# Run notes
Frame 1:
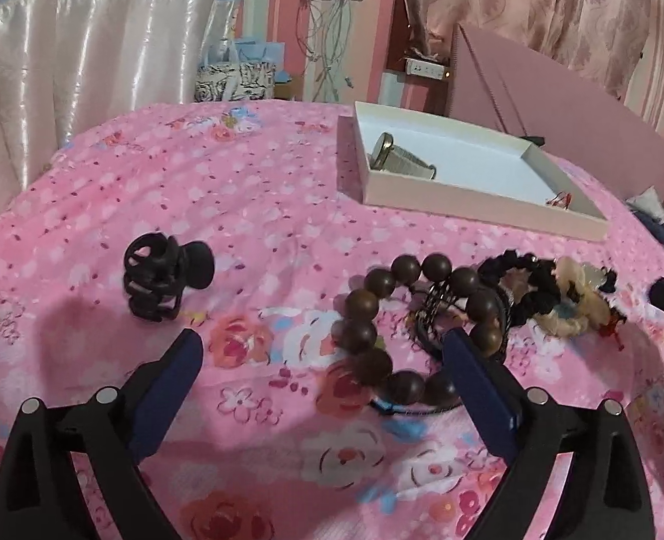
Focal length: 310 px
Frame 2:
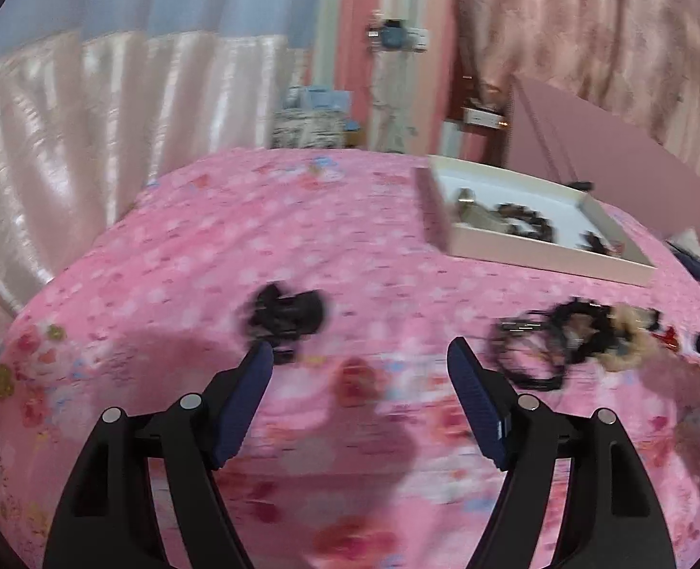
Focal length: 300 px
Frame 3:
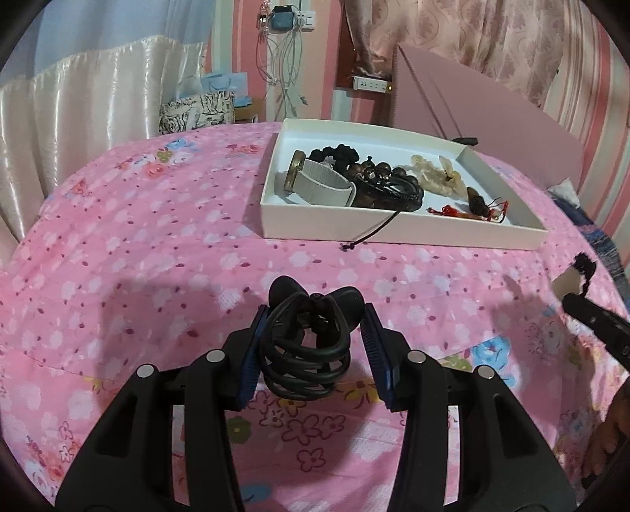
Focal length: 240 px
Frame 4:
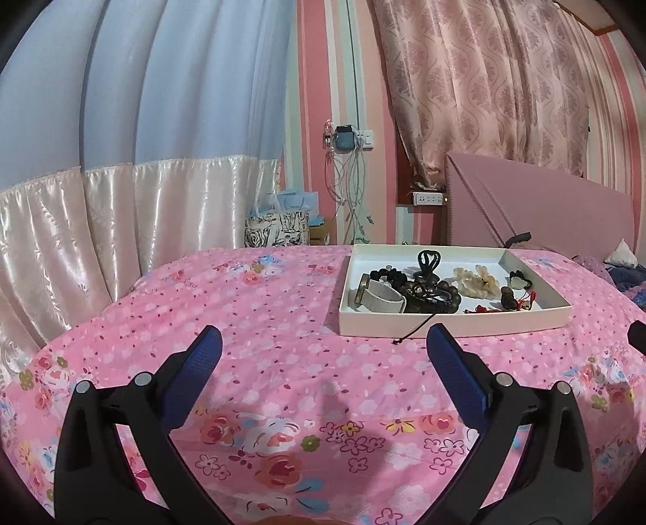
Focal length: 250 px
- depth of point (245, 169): 653 mm
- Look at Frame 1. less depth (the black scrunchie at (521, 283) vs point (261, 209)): The black scrunchie at (521, 283)
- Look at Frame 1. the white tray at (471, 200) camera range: 260 mm
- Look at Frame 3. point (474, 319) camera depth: 147 mm
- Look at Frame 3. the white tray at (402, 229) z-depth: 187 mm
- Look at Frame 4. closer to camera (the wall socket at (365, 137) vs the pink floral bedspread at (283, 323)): The pink floral bedspread
